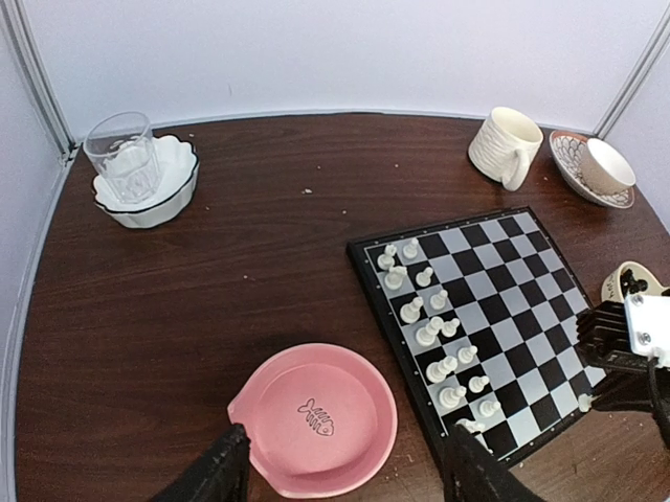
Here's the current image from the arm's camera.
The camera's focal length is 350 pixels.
Between the surface at (371,145) and the surface at (126,119), the one that lies farther from the camera is the surface at (371,145).
Of the surface at (488,86) and the surface at (208,33), the lower depth value goes to the surface at (208,33).
Relative to the camera, the surface at (86,479) sits at a depth of 9 in.
Between the surface at (418,339) and the surface at (415,266), the one lying at greater depth is the surface at (415,266).
